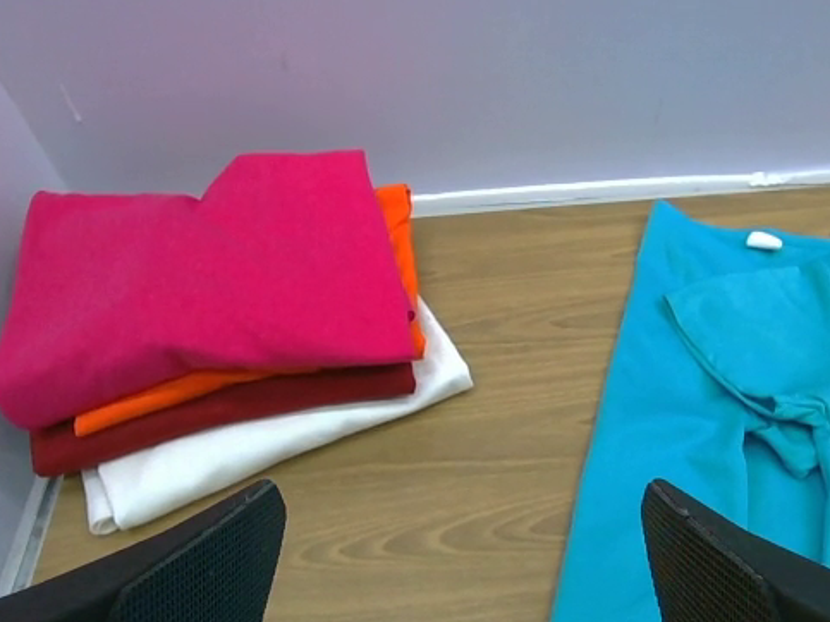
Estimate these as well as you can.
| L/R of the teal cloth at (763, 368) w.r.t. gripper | Right. |
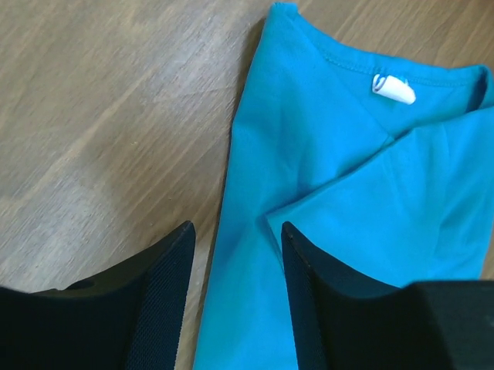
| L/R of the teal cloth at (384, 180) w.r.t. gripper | Right. |
